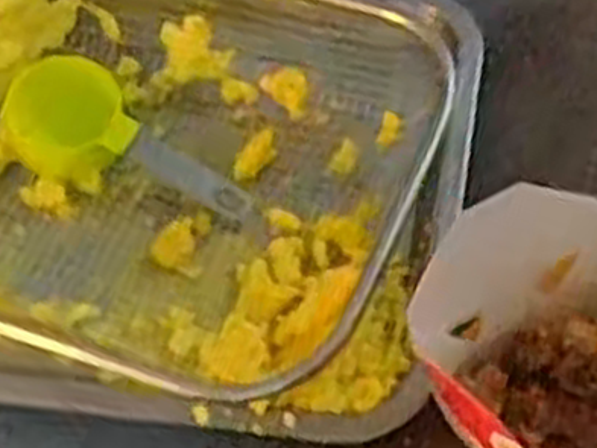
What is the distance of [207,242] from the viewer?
0.596 m

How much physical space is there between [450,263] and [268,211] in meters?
0.132

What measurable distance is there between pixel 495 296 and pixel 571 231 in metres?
0.041

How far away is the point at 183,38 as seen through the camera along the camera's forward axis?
636 mm

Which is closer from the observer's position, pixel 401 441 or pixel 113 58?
pixel 401 441

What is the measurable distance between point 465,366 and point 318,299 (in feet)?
0.234

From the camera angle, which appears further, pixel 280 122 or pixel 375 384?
pixel 280 122

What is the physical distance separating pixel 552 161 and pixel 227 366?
19.4 cm

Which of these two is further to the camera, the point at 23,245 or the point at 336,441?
the point at 23,245

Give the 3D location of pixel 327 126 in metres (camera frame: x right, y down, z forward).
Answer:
(0.015, -0.048, 0.605)

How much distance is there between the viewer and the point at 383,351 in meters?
0.546

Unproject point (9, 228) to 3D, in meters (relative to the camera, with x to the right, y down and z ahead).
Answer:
(-0.142, 0.003, 0.613)

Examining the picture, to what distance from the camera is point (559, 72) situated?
2.056 ft

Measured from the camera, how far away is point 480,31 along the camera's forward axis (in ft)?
2.088

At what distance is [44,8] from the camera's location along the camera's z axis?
659 millimetres

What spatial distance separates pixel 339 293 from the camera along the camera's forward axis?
52.7 centimetres

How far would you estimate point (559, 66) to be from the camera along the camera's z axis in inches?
24.78

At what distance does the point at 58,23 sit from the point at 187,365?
0.222 meters

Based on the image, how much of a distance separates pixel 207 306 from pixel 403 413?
110 millimetres

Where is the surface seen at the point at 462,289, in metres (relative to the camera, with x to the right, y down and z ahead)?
(0.067, 0.027, 0.490)

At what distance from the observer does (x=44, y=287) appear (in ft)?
1.947
